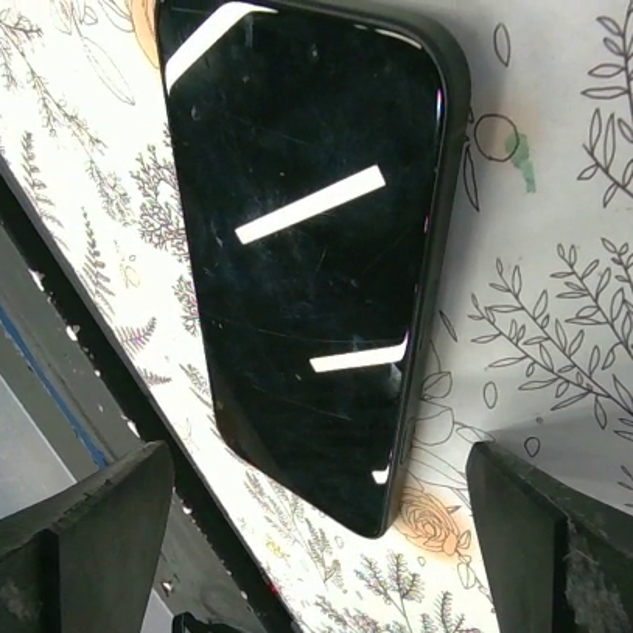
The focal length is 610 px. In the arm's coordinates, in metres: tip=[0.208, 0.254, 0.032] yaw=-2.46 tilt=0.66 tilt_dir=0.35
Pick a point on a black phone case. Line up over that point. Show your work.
Black phone case: at (420, 30)
Spot straight below the gripper: (354, 420)
Error right in the image ~ 0.013 m
Error up in the image ~ 0.092 m
Image right, in the arm's axes = (cos(yaw), sin(yaw)) = (cos(-2.46), sin(-2.46)) = (-0.777, -0.630)
Image up, in the arm's axes = (-sin(yaw), cos(yaw)) = (0.630, -0.777)
Move = error right * image right + error up * image up = 0.013 * (-0.777, -0.630) + 0.092 * (0.630, -0.777) = (0.048, -0.080) m
Goal = tip + move = (0.208, 0.254) + (0.048, -0.080) = (0.256, 0.174) m
Distance to move = sqrt(0.048**2 + (-0.080)**2) = 0.093 m
Lined up to begin with (within 0.02 m)? 0.093 >= 0.02, so no
